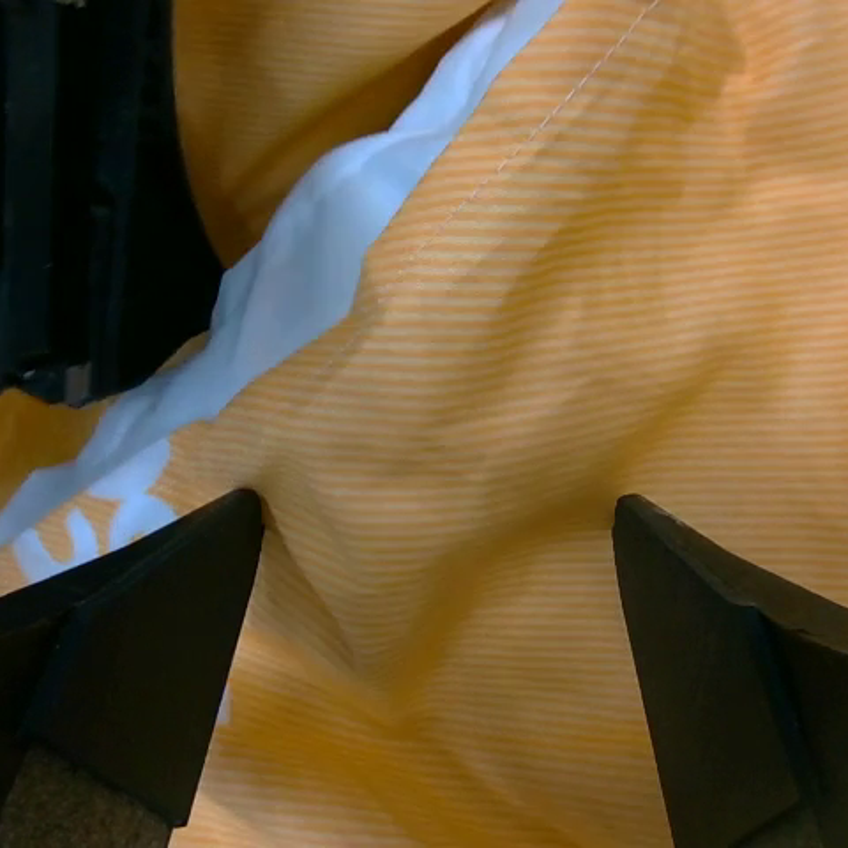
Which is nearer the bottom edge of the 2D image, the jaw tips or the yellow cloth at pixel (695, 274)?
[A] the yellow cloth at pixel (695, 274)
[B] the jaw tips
[B] the jaw tips
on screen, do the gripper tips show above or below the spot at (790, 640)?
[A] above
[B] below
[A] above
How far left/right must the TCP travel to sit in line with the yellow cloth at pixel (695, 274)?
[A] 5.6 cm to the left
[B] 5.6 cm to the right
[B] 5.6 cm to the right
